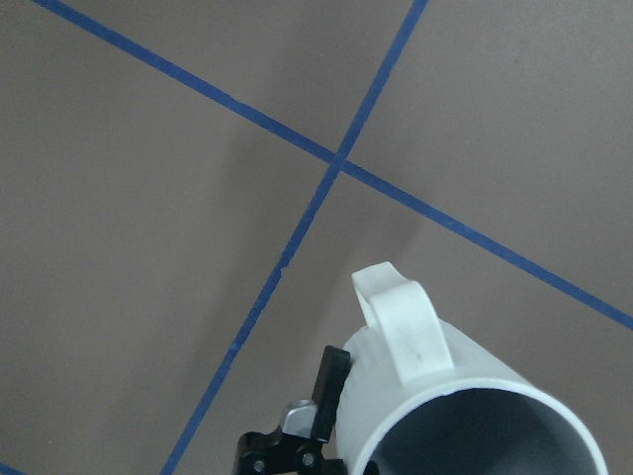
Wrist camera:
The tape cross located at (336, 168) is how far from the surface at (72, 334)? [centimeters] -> Looks like 27 centimeters.
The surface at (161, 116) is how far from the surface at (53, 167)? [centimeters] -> Looks like 10 centimeters.
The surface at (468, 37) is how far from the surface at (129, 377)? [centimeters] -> Looks like 41 centimeters.
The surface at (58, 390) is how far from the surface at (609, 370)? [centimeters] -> Looks like 50 centimeters.
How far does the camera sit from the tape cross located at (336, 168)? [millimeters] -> 381 millimeters or so.
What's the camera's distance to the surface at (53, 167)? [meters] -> Maybe 0.38 meters.
